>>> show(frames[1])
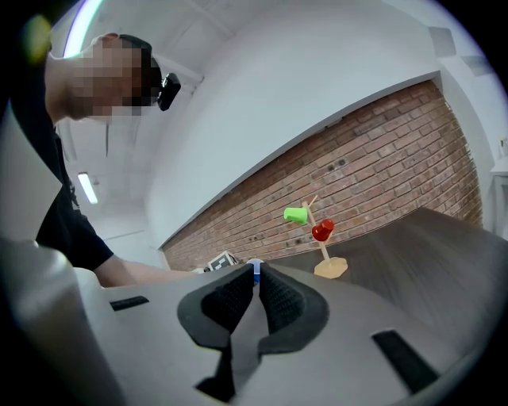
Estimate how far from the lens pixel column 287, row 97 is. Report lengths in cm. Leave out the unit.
56.7

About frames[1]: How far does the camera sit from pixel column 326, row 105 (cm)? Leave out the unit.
47.2

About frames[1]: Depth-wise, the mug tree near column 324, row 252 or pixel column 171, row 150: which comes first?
mug tree near column 324, row 252

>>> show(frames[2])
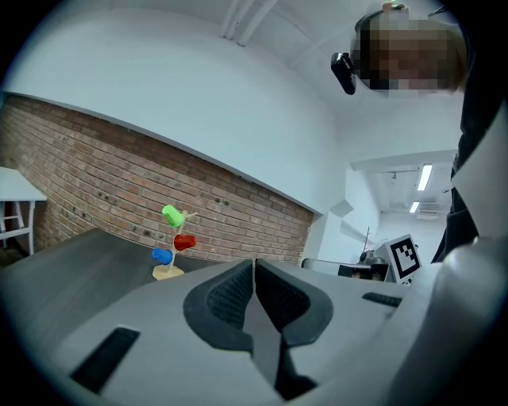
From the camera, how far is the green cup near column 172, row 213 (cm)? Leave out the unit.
42.7

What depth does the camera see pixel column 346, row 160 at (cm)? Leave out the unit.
125.6

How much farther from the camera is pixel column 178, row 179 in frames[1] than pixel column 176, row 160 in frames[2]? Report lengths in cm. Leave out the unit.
66.3

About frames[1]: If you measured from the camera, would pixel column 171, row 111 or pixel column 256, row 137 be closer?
pixel column 256, row 137

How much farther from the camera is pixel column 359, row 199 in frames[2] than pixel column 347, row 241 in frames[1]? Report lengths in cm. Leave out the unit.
141.0

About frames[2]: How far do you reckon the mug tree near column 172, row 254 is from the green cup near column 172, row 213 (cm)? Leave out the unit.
21.0

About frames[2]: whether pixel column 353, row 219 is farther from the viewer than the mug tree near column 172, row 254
Yes

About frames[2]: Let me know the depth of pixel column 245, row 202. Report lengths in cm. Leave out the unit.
95.6

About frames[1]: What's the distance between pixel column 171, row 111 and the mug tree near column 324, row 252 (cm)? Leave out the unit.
259.2

